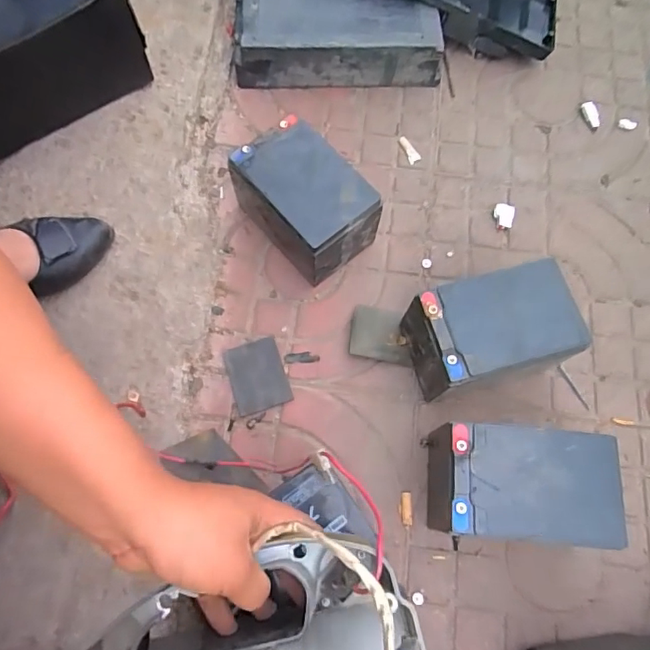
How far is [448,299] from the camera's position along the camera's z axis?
1.605ft

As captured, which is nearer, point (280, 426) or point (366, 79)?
point (280, 426)

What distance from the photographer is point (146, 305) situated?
560mm

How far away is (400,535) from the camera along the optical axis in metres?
0.513

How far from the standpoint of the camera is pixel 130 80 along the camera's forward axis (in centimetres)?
62.7

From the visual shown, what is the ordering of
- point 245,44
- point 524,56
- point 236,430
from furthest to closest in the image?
point 524,56
point 245,44
point 236,430

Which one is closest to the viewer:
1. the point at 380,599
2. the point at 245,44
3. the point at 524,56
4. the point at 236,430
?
the point at 380,599

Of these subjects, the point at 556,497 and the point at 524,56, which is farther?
the point at 524,56

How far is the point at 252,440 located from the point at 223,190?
316mm

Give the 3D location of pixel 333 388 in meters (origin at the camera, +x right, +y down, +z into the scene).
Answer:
(0.009, 0.070, 0.563)

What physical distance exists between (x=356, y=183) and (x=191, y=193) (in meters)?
0.220

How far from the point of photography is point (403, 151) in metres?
0.669

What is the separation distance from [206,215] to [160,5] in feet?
1.025

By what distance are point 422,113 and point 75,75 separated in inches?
17.41

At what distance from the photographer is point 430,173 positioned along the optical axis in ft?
2.164

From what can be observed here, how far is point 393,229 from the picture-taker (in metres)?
0.634

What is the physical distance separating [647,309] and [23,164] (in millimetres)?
760

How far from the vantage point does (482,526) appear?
0.424m

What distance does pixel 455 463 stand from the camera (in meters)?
0.445

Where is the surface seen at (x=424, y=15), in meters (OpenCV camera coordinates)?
(0.129, -0.401, 0.655)

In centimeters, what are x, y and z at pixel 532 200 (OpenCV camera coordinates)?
(26.7, -16.0, 65.0)

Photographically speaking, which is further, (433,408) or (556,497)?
(433,408)

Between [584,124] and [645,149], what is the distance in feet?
0.286
